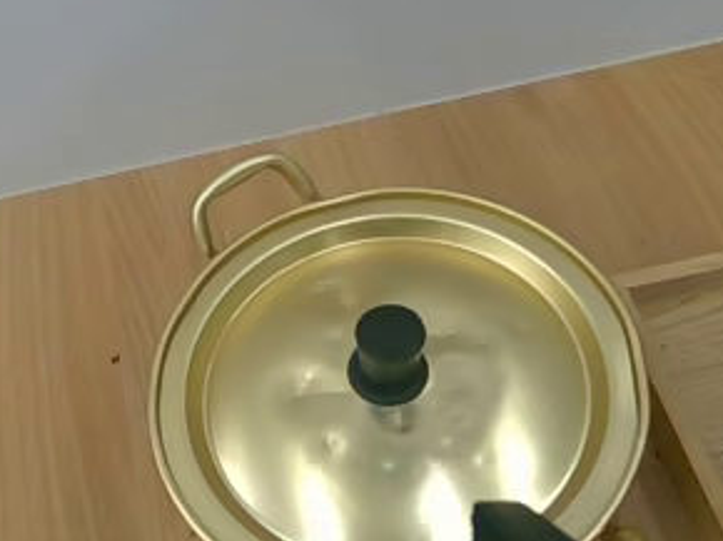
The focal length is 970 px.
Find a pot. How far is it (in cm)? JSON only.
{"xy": [397, 392], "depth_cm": 32.7}
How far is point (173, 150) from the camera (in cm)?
50.9
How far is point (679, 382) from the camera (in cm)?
39.7
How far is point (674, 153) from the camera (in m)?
0.48
